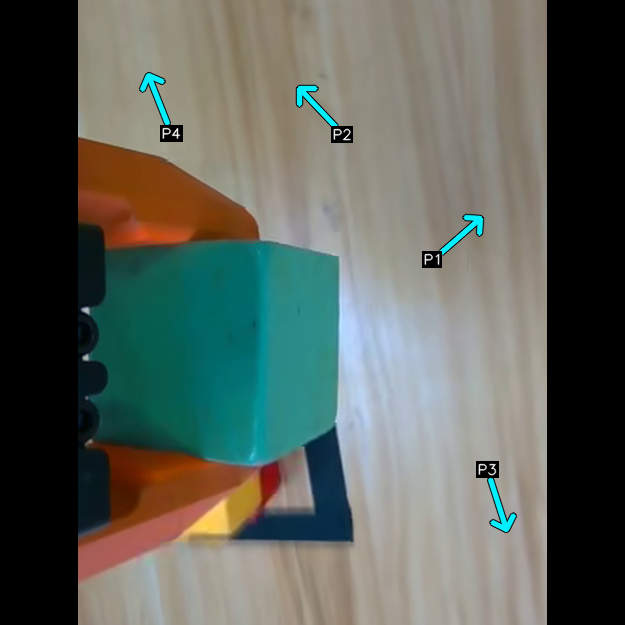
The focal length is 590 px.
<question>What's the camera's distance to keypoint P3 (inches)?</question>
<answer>11.8</answer>
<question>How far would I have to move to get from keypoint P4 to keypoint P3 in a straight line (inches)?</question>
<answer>12.3</answer>
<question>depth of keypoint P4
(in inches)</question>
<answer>12.9</answer>
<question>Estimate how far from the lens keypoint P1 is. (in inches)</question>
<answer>11.4</answer>
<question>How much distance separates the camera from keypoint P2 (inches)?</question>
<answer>12.0</answer>
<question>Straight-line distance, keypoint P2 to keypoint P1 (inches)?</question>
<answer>4.5</answer>
